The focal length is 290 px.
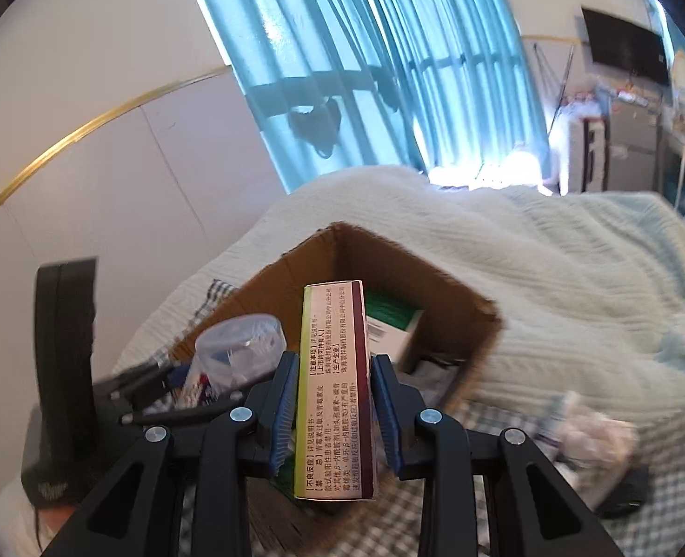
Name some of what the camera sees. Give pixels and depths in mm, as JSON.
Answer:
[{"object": "tall maroon medicine box", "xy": [335, 384], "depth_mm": 106}]

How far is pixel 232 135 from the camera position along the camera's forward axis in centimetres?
69.8

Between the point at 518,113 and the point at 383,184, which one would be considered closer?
the point at 383,184

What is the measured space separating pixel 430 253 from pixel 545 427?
355 mm

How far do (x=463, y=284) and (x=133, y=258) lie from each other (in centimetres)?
66.9

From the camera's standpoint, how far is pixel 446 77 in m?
1.65

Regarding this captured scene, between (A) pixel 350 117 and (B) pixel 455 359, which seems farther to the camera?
(A) pixel 350 117

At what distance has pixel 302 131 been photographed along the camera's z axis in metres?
1.03

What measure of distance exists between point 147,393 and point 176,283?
59.0 cm

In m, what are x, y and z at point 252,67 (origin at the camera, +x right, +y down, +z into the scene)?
(-0.310, -0.749, 0.775)

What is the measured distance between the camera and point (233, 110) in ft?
2.23

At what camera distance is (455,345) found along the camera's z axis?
0.980 ft

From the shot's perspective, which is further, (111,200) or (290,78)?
(290,78)

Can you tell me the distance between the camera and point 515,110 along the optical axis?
151.6 centimetres

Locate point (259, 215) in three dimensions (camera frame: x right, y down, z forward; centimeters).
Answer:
(-25.4, -19.5, 83.8)

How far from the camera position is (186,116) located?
0.57 metres

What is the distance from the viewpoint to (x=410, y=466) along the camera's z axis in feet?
0.20

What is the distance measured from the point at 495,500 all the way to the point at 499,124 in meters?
2.33
